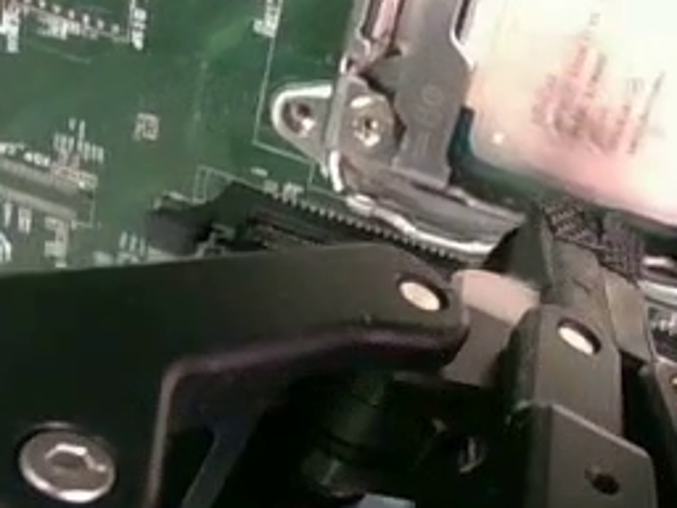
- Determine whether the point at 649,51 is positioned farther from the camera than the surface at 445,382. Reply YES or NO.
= YES
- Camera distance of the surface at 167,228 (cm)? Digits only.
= 17.5
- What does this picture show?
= It shows a close-up of a black gripper in front of a green circuit board with a metal frame fixed to it.
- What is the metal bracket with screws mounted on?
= A green circuit board
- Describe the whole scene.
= A black robotic gripper with metal fasteners fills the lower part of the view. Behind it is a green circuit board with white printed markings and a long black slotted part. At the upper right, a metal frame surrounds a pale, shiny surface with blurry reddish markings.
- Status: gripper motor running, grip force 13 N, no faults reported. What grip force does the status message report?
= 13 N
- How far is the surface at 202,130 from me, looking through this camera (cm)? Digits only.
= 18.5
